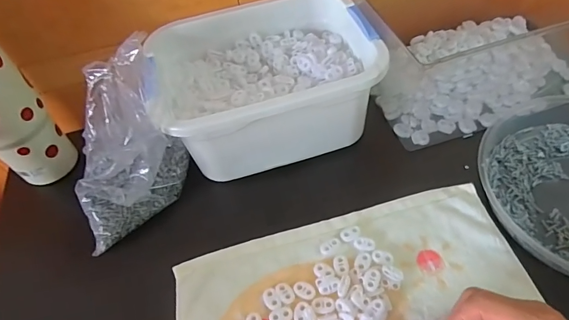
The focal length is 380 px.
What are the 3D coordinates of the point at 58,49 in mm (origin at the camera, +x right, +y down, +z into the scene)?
(-279, -135, 498)

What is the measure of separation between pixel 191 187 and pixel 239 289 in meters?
0.151

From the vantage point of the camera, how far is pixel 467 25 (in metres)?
0.564

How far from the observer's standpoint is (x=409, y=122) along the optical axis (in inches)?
19.21

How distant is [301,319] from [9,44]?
45.7cm

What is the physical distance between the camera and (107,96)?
0.411 m

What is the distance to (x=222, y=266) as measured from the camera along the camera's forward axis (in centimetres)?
38.8

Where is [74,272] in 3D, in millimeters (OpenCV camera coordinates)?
(-261, 141, 486)

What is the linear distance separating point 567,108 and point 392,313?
13.75 inches

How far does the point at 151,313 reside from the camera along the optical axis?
20.15 inches

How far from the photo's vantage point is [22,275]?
0.446 m

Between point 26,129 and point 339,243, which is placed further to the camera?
point 26,129

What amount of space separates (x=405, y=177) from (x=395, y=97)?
0.357 feet

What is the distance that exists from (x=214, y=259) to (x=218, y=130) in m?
0.133

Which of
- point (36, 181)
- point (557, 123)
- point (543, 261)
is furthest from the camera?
point (36, 181)

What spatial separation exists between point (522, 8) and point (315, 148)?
40.1 centimetres

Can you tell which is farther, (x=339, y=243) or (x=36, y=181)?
(x=36, y=181)

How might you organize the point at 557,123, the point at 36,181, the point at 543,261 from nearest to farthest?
the point at 543,261, the point at 557,123, the point at 36,181

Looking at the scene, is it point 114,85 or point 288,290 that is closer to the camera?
point 288,290

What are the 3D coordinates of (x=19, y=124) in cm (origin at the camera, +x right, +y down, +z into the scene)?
(-28.9, -3.8, 43.8)

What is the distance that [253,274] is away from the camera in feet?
1.266

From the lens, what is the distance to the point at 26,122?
444 mm

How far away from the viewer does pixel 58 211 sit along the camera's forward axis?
514 millimetres
